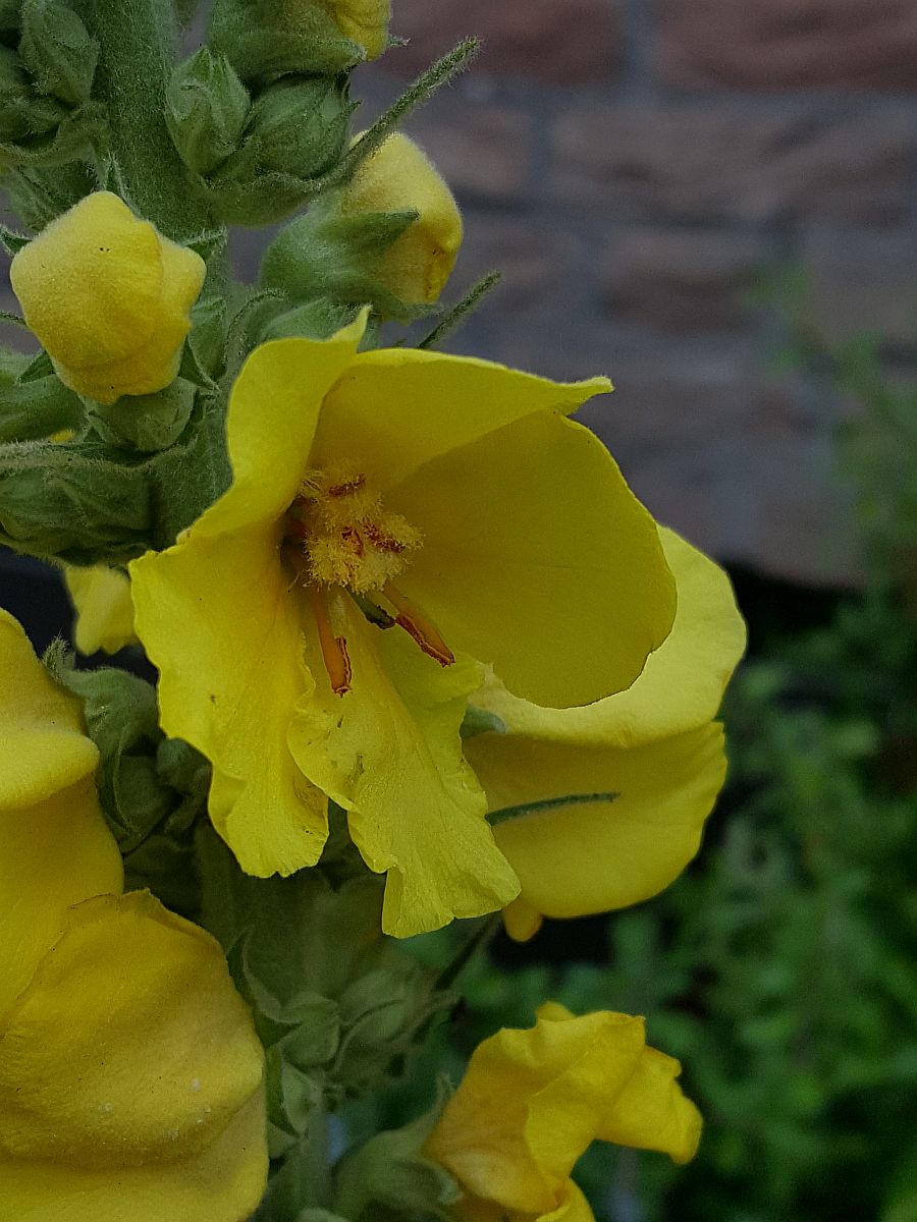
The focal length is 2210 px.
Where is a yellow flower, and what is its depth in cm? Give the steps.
Location: (395, 555)
Edges: (287, 873), (488, 365)
Span in the image = √((488 - 287)² + (873 - 365)²) = 546 px
Actual span ≈ 3.6 cm
Distance = focal length × actual span / span in the image = 2210 × 3.6 / 546 = 14.6 cm
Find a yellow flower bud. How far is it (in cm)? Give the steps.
Location: (108, 298)
Edges: (71, 208), (147, 393)
Span in the image = √((147 - 71)² + (393 - 208)²) = 200 px
Actual span ≈ 1.3 cm
Distance = focal length × actual span / span in the image = 2210 × 1.3 / 200 = 14.4 cm
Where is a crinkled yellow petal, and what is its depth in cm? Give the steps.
Location: (233, 684)
Edges: (194, 526), (281, 872)
Span in the image = √((281 - 194)² + (872 - 526)²) = 357 px
Actual span ≈ 2.2 cm
Distance = focal length × actual span / span in the image = 2210 × 2.2 / 357 = 13.6 cm
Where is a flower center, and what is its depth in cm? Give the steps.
Location: (355, 563)
Edges: (320, 470), (440, 664)
Span in the image = √((440 - 320)² + (664 - 470)²) = 228 px
Actual span ≈ 1.5 cm
Distance = focal length × actual span / span in the image = 2210 × 1.5 / 228 = 14.5 cm
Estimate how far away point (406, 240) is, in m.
0.163
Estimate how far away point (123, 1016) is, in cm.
15.0
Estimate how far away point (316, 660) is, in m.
0.151
